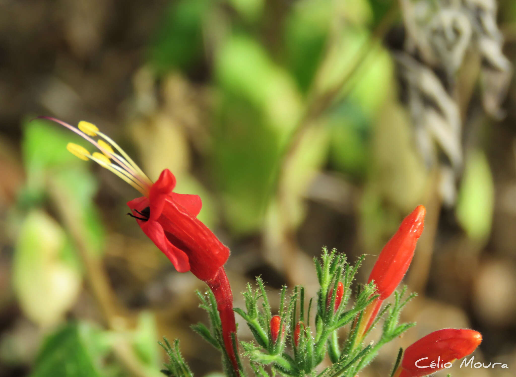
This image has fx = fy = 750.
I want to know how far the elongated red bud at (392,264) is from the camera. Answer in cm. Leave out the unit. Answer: 11.4
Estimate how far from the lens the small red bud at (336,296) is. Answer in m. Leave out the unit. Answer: 0.115
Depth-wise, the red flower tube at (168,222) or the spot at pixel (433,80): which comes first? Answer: red flower tube at (168,222)
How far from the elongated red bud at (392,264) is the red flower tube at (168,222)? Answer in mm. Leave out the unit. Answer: 34
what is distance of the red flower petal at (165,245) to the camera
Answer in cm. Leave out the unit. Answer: 10.7
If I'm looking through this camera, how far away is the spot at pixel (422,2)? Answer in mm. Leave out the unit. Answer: 169
